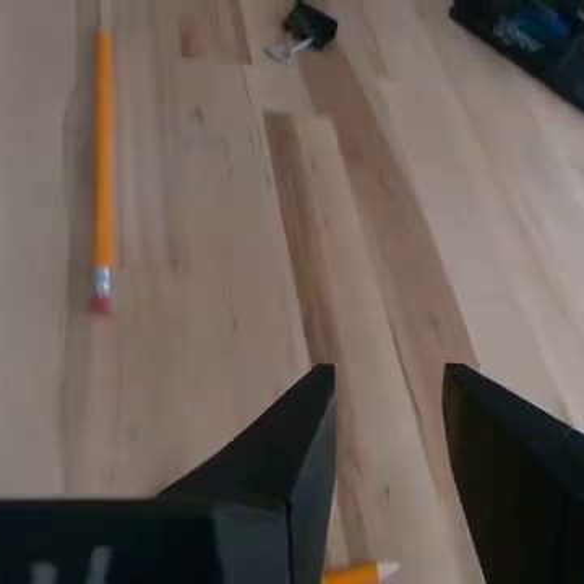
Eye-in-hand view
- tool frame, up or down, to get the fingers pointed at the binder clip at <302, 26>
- The gripper should go up.
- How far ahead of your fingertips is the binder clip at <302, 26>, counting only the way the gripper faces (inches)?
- 11.8 in from the fingertips.
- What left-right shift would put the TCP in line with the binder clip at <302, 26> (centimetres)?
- My estimate is 4.2 cm to the left.
